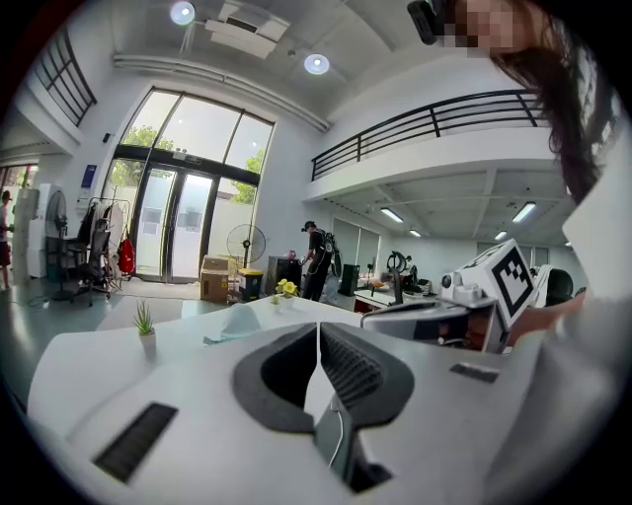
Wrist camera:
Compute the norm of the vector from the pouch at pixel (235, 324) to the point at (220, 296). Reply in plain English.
Around 2.37 meters.

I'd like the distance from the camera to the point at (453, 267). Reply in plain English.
Looks like 4.24 meters.

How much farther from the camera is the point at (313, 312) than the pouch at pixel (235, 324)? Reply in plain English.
Estimated 0.33 meters.

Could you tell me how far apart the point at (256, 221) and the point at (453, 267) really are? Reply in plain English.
Roughly 6.53 meters in a straight line.

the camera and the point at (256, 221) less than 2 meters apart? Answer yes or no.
No

